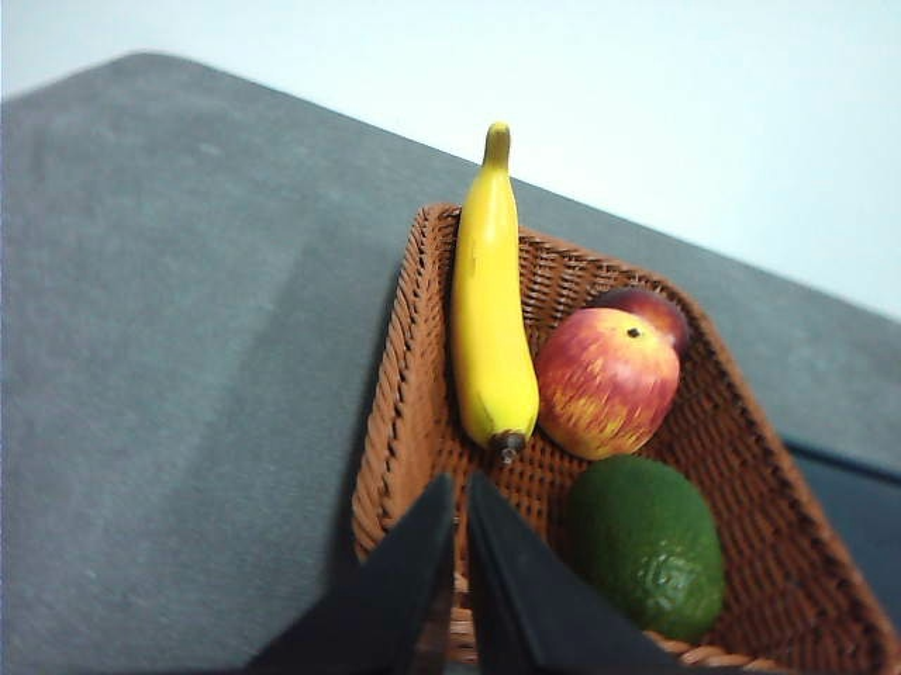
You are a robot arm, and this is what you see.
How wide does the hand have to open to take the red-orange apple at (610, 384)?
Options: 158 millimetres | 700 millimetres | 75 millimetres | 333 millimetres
75 millimetres

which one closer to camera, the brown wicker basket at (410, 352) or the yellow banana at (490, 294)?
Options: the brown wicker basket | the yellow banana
the brown wicker basket

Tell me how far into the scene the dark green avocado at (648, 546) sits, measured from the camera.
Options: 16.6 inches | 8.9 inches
8.9 inches

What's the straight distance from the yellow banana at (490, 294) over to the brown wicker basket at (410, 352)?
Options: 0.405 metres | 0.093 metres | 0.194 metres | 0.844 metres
0.093 metres

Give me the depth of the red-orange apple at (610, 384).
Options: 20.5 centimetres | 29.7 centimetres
29.7 centimetres

